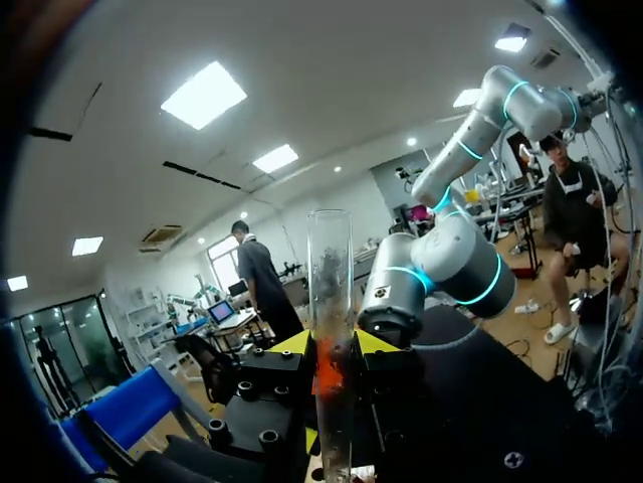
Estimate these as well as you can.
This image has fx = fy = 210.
Operator: Point (492, 156) — depth?
Robot: ~4.40 metres
Operator: Which is the more distant of point (205, 250) and point (339, 74)?
Robot: point (205, 250)
Operator: Point (270, 142): less than 6 metres from camera? (yes/no)
Robot: yes
Operator: So how much further back is point (341, 175) than point (278, 98), then?
Robot: ~3.22 metres
